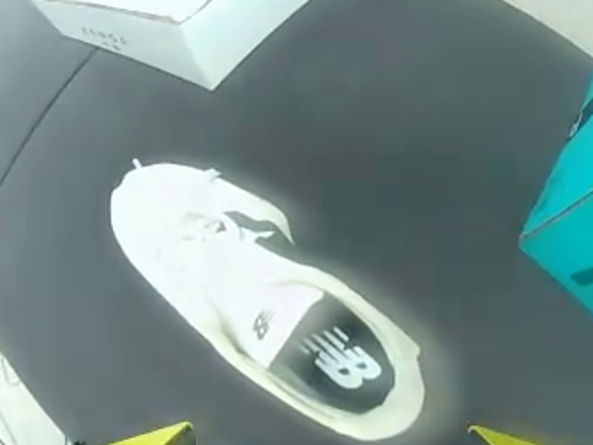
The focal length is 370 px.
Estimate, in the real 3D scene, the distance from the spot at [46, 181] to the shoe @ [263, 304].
roughly 35.3 centimetres
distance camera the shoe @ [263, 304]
roughly 20.4 centimetres
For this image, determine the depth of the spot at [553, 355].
roughly 24.6 centimetres
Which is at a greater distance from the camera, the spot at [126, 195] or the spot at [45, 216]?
the spot at [45, 216]
